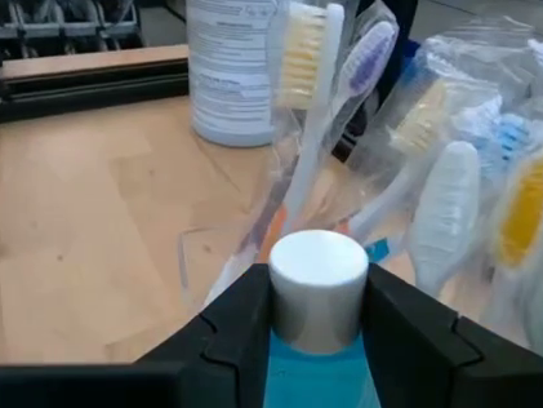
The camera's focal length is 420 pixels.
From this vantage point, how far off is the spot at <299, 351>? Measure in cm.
9
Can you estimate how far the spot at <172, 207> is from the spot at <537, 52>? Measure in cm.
28
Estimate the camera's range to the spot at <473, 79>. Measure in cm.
11
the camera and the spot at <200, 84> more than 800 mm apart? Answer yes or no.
No.
